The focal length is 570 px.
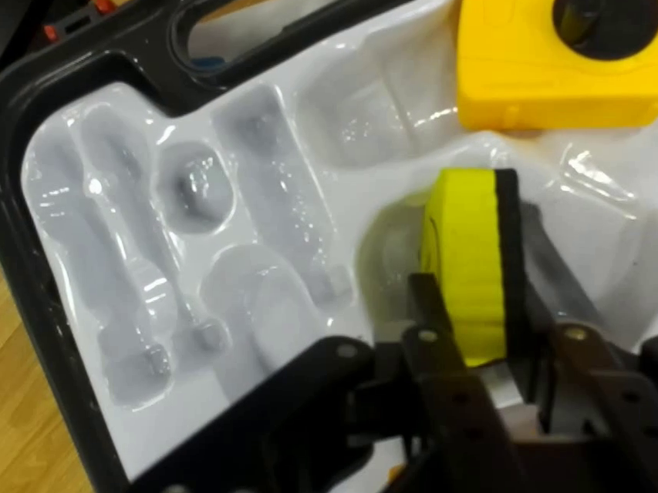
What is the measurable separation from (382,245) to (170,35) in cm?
9.6

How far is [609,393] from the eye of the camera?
9.6cm

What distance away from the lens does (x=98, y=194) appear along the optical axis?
0.641 ft

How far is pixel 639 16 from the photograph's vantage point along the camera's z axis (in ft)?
0.49

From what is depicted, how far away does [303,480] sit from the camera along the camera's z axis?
10.5cm

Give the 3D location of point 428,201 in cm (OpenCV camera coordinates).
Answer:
(2.9, -1.3, 16.5)

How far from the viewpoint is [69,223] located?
19.6 cm

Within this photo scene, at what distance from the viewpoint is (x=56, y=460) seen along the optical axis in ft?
1.23

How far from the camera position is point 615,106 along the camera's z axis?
155mm

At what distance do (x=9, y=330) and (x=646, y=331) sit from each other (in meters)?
0.37

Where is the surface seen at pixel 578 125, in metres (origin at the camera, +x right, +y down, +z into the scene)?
(0.076, -0.037, 0.167)

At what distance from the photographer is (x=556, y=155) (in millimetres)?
172

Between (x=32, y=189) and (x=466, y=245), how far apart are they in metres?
0.14

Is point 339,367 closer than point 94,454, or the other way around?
point 339,367

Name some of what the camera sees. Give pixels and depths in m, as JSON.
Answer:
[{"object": "yellow tape measure", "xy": [569, 63], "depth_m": 0.154}]

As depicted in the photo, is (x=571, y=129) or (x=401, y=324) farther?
(x=571, y=129)

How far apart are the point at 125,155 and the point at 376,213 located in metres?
0.09
